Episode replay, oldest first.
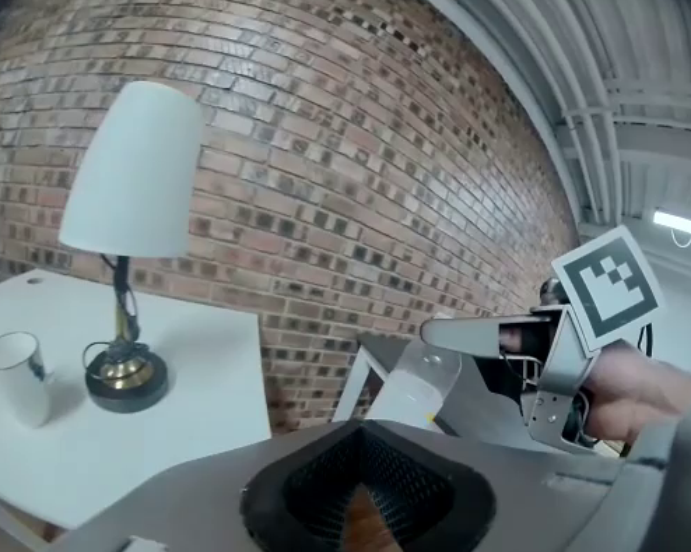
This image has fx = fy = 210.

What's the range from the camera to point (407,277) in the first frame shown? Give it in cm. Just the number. 84.7
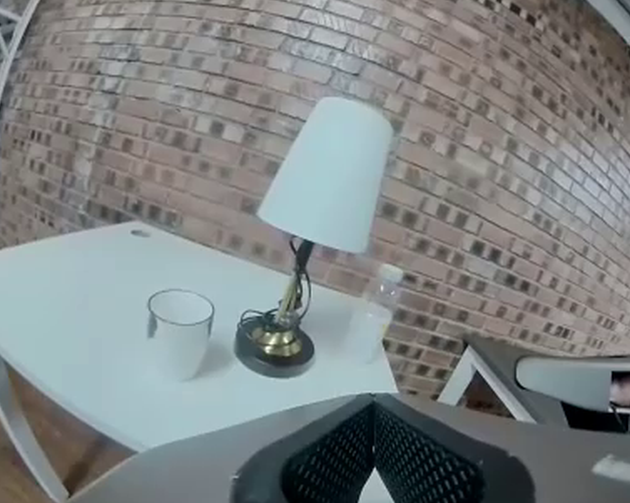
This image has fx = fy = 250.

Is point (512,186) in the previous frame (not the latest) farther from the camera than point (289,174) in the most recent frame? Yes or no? yes
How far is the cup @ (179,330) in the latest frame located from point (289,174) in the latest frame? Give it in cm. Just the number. 21.1
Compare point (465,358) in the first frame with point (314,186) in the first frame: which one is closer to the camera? point (314,186) in the first frame
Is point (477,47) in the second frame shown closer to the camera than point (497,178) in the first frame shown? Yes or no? yes
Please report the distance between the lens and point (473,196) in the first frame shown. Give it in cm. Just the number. 89.9
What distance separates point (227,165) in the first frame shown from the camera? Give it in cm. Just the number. 52.4
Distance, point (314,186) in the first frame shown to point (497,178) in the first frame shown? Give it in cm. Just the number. 97.8
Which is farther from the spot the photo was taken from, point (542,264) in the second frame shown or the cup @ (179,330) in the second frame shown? point (542,264) in the second frame shown
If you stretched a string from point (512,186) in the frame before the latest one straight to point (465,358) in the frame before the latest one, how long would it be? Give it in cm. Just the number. 102.4
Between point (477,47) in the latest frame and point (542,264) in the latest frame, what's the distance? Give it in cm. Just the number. 80.5
